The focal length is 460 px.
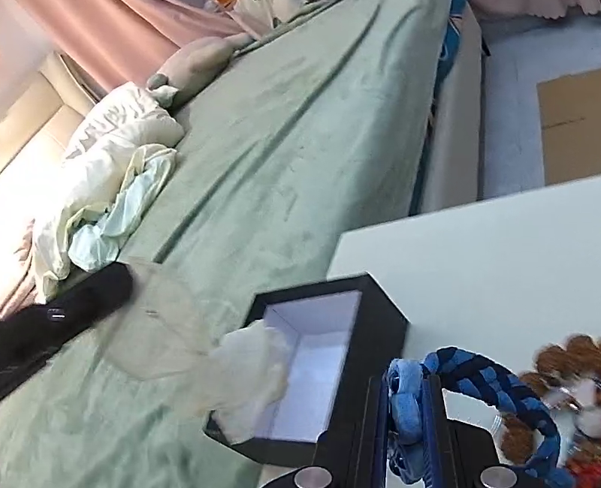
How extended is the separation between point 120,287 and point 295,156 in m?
0.501

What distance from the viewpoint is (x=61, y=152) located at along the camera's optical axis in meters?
2.197

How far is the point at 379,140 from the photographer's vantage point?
600mm

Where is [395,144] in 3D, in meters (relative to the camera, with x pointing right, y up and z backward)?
(0.130, 0.141, -0.630)

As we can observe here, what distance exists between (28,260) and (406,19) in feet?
4.191

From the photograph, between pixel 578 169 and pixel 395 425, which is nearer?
pixel 395 425

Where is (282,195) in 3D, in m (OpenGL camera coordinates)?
(-0.025, 0.063, -0.604)

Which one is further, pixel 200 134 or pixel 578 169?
pixel 200 134

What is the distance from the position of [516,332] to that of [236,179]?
1.873 ft

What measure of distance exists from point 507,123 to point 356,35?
516 millimetres

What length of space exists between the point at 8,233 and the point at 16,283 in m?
0.754

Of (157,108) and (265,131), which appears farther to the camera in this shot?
(157,108)

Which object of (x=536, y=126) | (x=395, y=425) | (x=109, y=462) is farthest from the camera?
(x=536, y=126)

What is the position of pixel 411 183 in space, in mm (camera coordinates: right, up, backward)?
(155, 87, -639)

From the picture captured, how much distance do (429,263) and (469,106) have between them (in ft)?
2.586

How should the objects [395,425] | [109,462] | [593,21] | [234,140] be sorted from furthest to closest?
[593,21] > [234,140] > [109,462] > [395,425]

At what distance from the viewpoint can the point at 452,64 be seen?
98.9 cm

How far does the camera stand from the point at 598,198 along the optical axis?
281 millimetres

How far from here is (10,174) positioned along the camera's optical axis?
1947 mm

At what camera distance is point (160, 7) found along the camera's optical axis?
1.801m

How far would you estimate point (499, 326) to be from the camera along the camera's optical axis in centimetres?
27.2

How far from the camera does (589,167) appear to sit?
872mm

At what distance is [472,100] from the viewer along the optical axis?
3.431 ft
